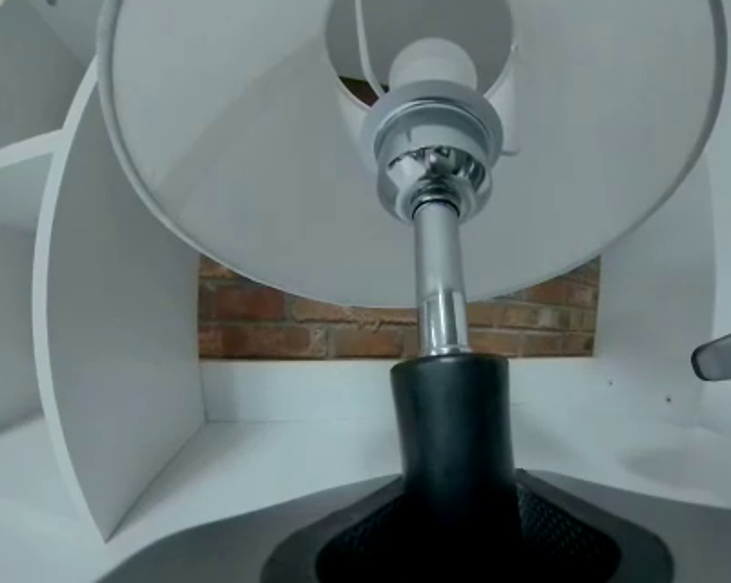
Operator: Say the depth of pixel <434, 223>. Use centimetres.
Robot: I'd say 9.4 cm.
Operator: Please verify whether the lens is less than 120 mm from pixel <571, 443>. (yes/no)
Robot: no
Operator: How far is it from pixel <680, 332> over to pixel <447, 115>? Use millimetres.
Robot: It's about 500 mm.
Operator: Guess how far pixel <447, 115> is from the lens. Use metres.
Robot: The depth is 0.094 m.
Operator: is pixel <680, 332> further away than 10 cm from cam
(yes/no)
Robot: yes
